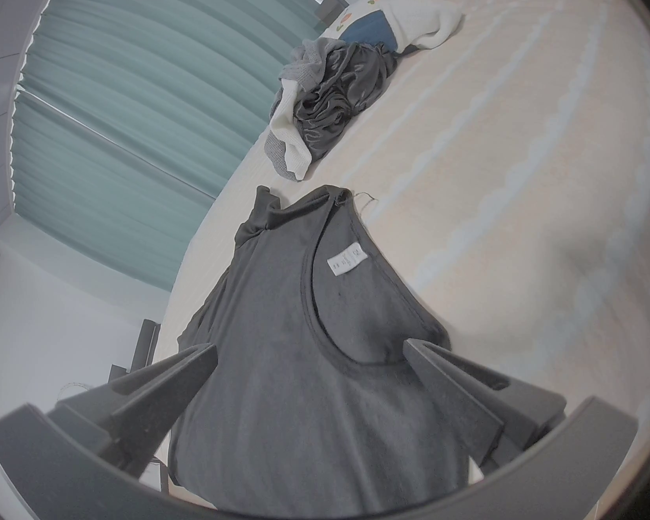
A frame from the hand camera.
- Distance of point [184, 223] from the lens in millimetres? No need to be exact. Return JSON.
- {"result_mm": 1583}
- Distance of point [436, 197] from the lens in millimetres? No need to be exact. Return JSON.
- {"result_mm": 142}
- Distance of point [239, 428] from the lens in millimetres? No need to be exact. Return JSON.
- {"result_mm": 186}
- Distance of point [466, 217] from the lens in millimetres? No need to be exact. Return JSON.
- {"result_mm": 120}
- Distance of point [360, 59] from the lens in millimetres? No need to be exact. Return JSON.
- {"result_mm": 220}
- Distance of point [388, 103] from the lens in millimetres? No need to be exact. Return JSON.
- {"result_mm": 232}
